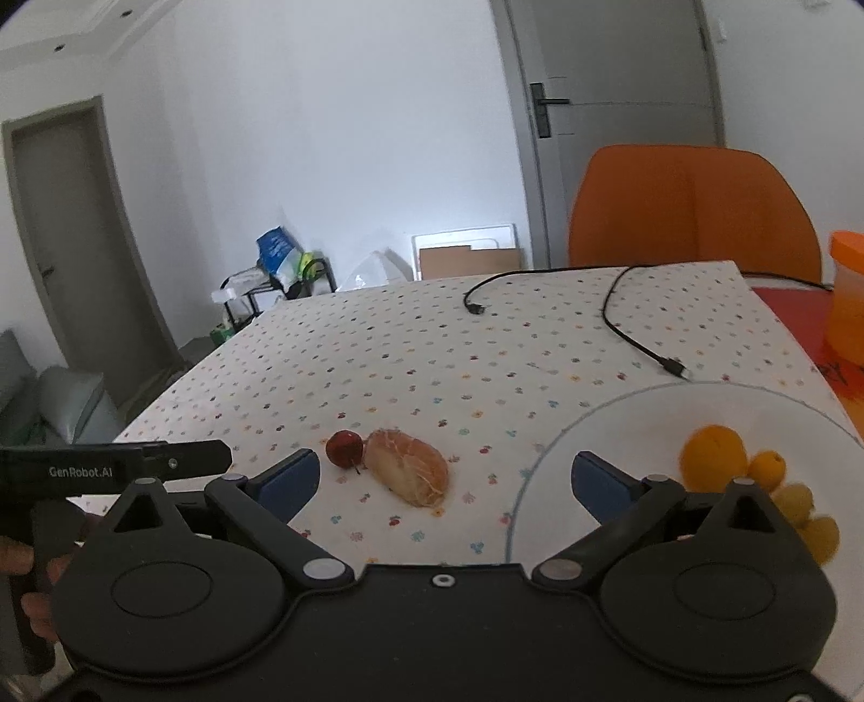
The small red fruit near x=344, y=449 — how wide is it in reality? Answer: 2.7 centimetres
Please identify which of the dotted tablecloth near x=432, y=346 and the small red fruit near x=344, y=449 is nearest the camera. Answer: the small red fruit
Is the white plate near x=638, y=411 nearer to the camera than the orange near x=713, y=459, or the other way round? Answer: the orange
